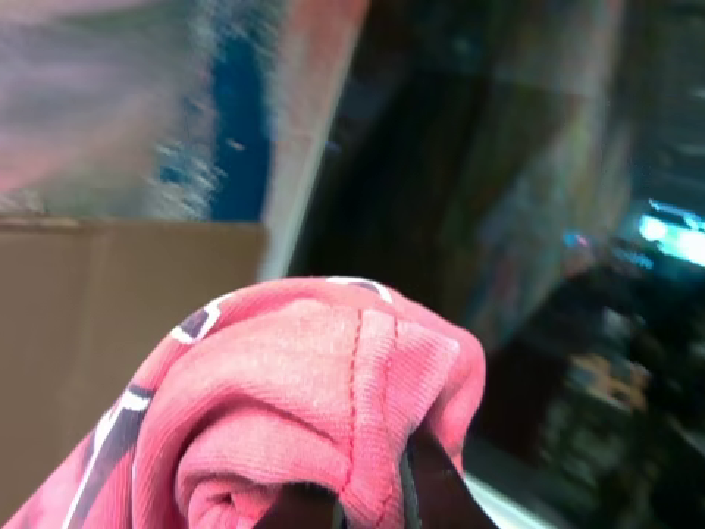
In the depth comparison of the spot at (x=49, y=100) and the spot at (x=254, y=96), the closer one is the spot at (x=49, y=100).
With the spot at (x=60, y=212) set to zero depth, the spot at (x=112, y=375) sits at 97 mm.
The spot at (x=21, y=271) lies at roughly 411 mm from the camera.
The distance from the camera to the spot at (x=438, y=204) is 659 mm.
